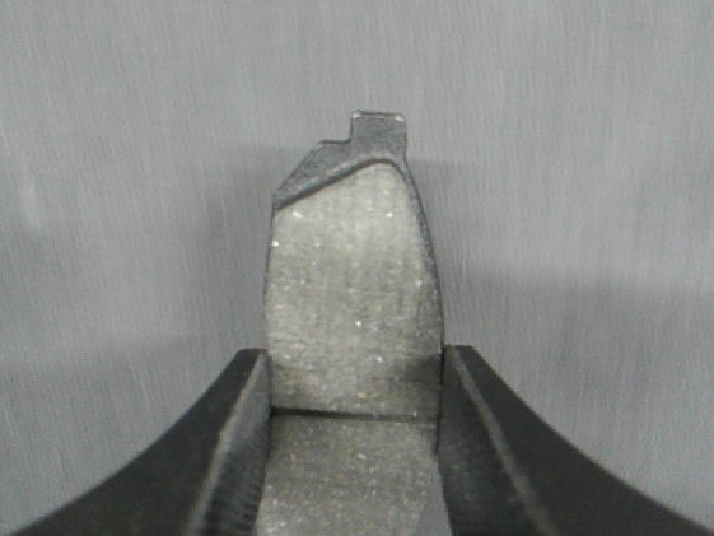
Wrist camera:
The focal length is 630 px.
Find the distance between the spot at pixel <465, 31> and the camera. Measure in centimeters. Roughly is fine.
15 cm.

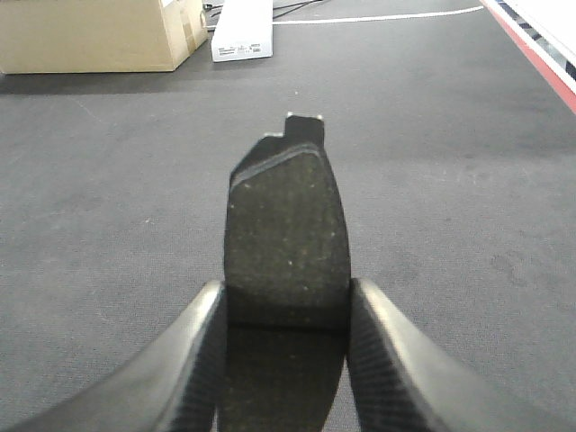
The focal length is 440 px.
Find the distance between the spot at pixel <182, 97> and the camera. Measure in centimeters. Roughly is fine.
90 cm.

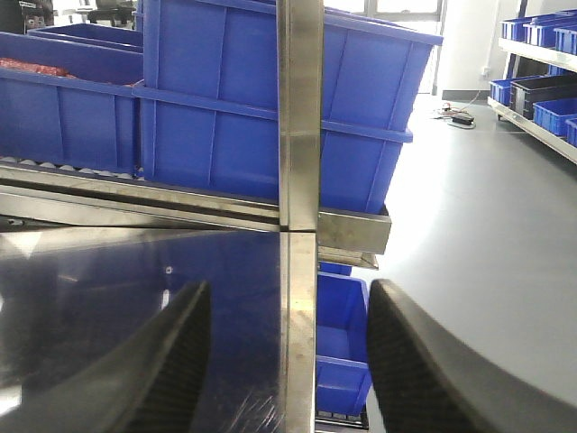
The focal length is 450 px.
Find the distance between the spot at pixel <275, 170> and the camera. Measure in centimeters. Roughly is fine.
79 cm.

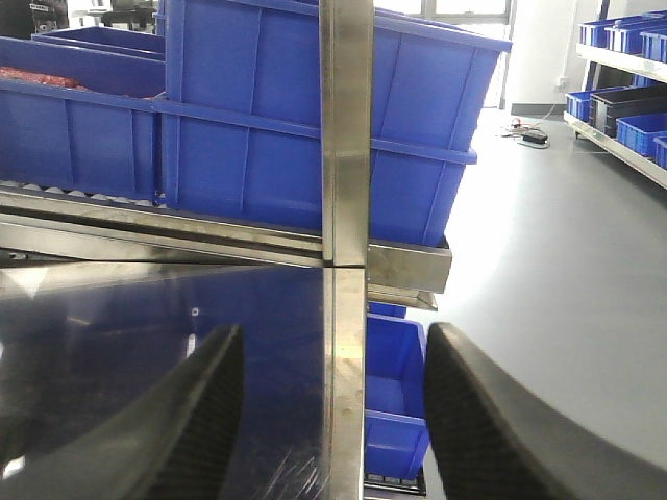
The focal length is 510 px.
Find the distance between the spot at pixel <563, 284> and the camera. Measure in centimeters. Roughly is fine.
226 cm.

